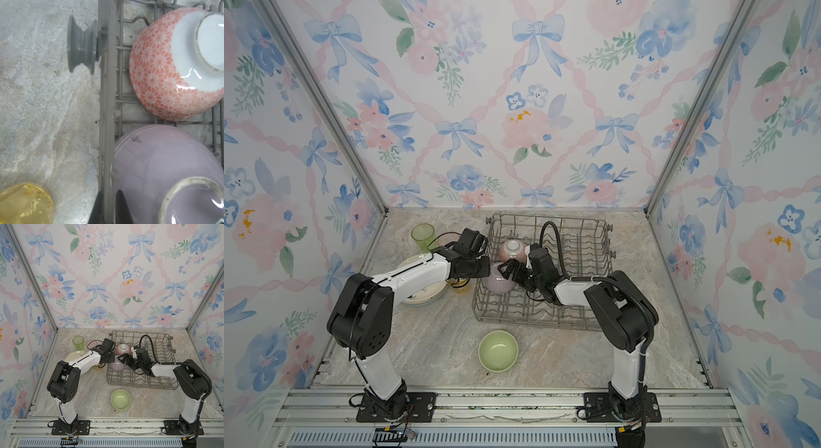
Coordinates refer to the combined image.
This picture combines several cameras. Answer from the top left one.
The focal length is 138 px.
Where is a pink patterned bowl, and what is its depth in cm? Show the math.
Location: (156, 84)
Opposite edges: (157, 19), (215, 103)
Apparent span = √((215 - 157)² + (103 - 19)²) = 102 px
Real span ≈ 9.5 cm
Distance from the camera = focal length × real span / apparent span = 138 × 9.5 / 102 = 12.9 cm
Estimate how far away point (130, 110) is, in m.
0.167
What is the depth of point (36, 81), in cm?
15.1
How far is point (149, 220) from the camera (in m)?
0.082
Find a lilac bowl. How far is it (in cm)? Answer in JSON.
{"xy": [161, 161], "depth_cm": 9.5}
